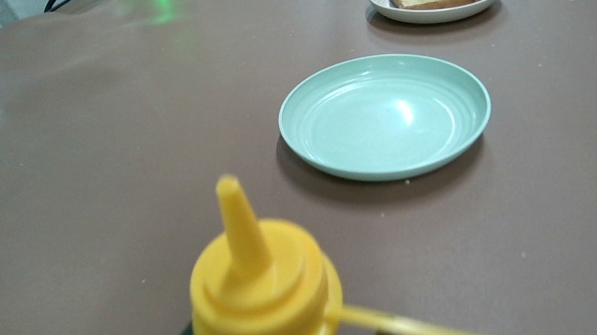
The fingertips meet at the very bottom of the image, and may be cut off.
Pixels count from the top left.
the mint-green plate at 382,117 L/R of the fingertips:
Right.
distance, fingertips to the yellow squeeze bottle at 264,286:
8 centimeters.
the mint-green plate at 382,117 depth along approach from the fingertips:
24 centimeters.
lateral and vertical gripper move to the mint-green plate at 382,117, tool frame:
7 centimeters right / 11 centimeters up.
